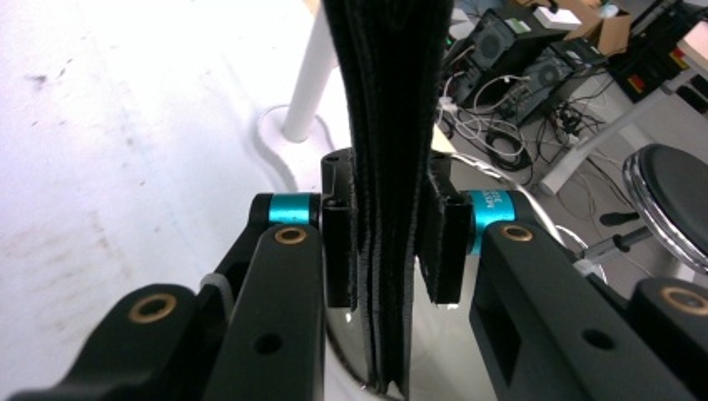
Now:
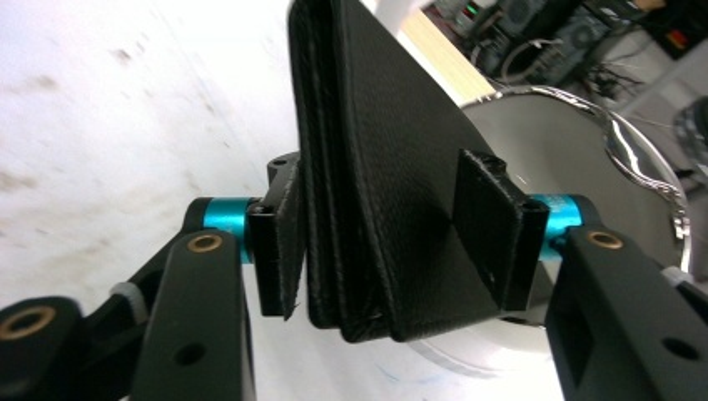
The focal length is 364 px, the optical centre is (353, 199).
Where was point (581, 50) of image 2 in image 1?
[548, 88]
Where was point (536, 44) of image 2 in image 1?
[506, 79]
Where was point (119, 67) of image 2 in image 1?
[32, 92]
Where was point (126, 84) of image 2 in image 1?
[37, 111]
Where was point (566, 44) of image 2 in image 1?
[534, 81]
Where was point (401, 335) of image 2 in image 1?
on the gripper
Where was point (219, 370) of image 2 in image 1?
on the gripper
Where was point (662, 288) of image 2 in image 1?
on the gripper
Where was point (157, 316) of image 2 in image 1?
on the gripper
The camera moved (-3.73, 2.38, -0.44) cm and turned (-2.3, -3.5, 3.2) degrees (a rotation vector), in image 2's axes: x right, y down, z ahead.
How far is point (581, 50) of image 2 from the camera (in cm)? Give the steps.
In image 1: (548, 88)
Lens distortion: small
Corrected for the turn = (548, 88) rotated by (2.3, 3.5, -3.2) degrees = (573, 56)
Parallax in x = 573 - 581 = -8 px, too small to triangulate
Depth ≈ 136.0 cm
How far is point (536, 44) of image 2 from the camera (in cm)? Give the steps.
In image 1: (506, 79)
Lens distortion: small
Corrected for the turn = (506, 79) rotated by (2.3, 3.5, -3.2) degrees = (528, 50)
Parallax in x = 528 - 536 = -8 px, too small to triangulate
Depth ≈ 139.9 cm
